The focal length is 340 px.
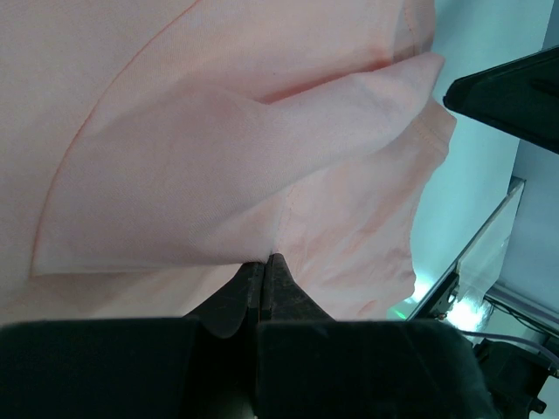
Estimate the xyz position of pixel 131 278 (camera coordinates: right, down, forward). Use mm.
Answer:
(-58, 25, 131)

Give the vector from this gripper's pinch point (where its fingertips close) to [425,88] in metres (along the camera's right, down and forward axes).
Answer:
(0.077, -0.079, 0.019)

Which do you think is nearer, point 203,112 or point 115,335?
point 115,335

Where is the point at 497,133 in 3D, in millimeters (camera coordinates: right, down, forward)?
(235, -89, 369)

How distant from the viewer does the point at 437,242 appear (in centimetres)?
37.9

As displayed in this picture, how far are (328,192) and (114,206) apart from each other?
11.8 cm

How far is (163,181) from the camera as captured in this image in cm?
11.4

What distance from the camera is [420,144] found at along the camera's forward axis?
9.14 inches

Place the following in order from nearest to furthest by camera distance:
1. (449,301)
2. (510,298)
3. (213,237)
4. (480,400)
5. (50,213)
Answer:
1. (480,400)
2. (50,213)
3. (213,237)
4. (449,301)
5. (510,298)

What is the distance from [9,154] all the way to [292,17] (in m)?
0.105

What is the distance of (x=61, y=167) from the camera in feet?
0.324

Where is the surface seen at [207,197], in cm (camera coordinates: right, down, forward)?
(-2.6, -0.6, 12.1)

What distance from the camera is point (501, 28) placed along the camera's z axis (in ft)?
0.887

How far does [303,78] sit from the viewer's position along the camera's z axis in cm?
14.8

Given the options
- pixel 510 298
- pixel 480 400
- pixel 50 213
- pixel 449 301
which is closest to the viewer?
pixel 480 400

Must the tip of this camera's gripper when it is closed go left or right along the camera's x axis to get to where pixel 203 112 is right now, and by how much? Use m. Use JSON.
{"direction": "left", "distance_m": 0.021}

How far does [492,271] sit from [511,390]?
341mm

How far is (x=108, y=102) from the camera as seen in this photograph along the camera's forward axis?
0.100 meters

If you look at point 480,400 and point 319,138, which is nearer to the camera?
point 480,400

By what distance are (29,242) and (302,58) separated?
11.9 cm

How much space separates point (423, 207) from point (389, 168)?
0.104 m

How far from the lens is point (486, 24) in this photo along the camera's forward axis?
0.251m

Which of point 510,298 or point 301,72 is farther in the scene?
point 510,298

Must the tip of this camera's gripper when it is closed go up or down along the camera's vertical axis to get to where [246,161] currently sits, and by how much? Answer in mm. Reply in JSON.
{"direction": "up", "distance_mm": 35}

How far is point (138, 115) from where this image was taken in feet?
0.352

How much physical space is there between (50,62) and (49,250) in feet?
0.179

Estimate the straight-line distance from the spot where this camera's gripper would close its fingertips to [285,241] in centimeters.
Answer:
3.1
